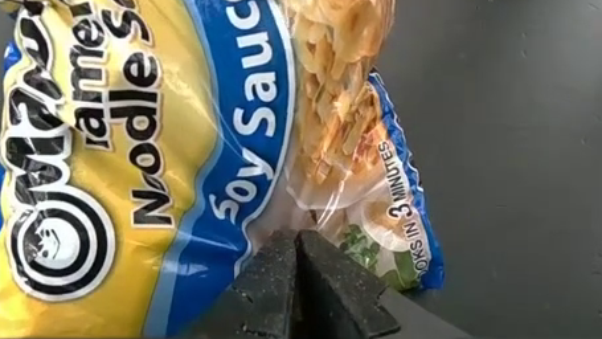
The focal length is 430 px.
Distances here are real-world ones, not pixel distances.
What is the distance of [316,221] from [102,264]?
49mm

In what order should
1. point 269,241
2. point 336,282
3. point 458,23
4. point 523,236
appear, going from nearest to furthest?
1. point 336,282
2. point 269,241
3. point 523,236
4. point 458,23

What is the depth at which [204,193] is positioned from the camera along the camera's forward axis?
0.291 ft

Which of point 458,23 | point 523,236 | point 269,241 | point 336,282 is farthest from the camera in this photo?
point 458,23

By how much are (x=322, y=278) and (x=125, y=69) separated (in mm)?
55

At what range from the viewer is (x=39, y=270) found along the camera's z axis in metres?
0.075

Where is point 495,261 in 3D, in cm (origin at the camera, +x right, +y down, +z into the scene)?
(5.4, 2.6, 12.5)

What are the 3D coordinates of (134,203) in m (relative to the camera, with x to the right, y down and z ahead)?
(-0.033, 0.007, 0.082)

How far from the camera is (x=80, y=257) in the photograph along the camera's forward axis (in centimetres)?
7.7

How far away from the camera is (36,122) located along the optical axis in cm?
7.7

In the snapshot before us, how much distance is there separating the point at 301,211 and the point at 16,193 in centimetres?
6.0

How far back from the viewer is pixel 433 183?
132 mm

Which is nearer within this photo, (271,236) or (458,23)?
(271,236)

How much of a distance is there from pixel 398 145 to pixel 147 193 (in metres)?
0.065

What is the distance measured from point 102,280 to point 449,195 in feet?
0.323

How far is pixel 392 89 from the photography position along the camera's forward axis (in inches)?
5.72

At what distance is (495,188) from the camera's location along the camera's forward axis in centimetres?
13.6

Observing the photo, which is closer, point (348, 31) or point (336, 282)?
point (336, 282)

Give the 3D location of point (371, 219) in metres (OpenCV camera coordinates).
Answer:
(0.017, 0.012, 0.108)

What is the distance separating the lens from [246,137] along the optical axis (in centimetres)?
9.2

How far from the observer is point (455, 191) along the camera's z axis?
0.133 metres

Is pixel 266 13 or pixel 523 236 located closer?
pixel 266 13

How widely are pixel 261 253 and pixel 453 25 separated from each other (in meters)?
0.122
